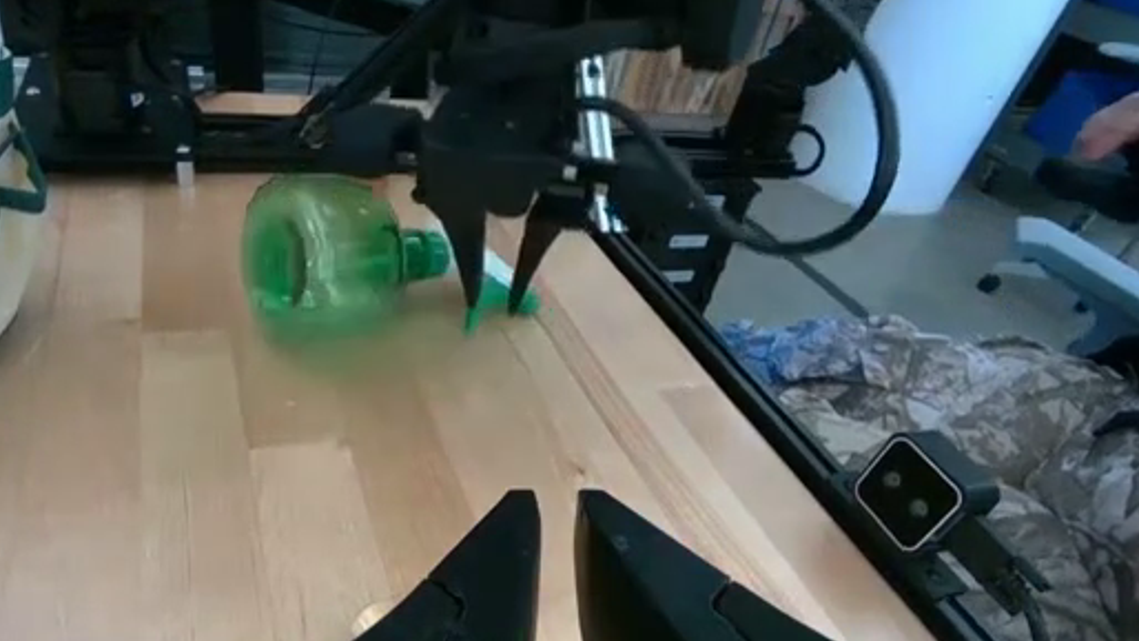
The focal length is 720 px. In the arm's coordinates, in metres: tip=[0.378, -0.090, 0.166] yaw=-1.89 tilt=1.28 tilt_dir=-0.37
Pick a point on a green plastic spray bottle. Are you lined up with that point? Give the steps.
Green plastic spray bottle: at (324, 251)
Where the gripper would land if lowered vertically: below the image
Error right in the image ≈ -0.080 m
Error up in the image ≈ 0.267 m
Image right, in the arm's axes = (cos(yaw), sin(yaw)) = (cos(-1.89), sin(-1.89)) = (-0.314, -0.949)
Image up, in the arm's axes = (-sin(yaw), cos(yaw)) = (0.949, -0.314)
Move = error right × image right + error up × image up = -0.080 × (-0.314, -0.949) + 0.267 × (0.949, -0.314) = (0.279, -0.008) m
Target = tip + move = (0.378, -0.090) + (0.279, -0.008) = (0.657, -0.098) m
Length of the move = √(0.279² + (-0.008)²) = 0.279 m
Lined up (within 0.02 m)? 0.279 ≥ 0.02, so no
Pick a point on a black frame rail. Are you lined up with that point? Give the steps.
Black frame rail: at (739, 380)
Where the gripper would land if lowered vertically: below the image
Error right in the image ≈ 0.178 m
Error up in the image ≈ 0.294 m
Image right, in the arm's axes = (cos(yaw), sin(yaw)) = (cos(-1.89), sin(-1.89)) = (-0.314, -0.949)
Image up, in the arm's axes = (-sin(yaw), cos(yaw)) = (0.949, -0.314)
Move = error right × image right + error up × image up = 0.178 × (-0.314, -0.949) + 0.294 × (0.949, -0.314) = (0.223, -0.261) m
Target = tip + move = (0.378, -0.090) + (0.223, -0.261) = (0.601, -0.351) m
Length of the move = √(0.223² + (-0.261)²) = 0.343 m
Lined up (within 0.02 m)? 0.343 ≥ 0.02, so no
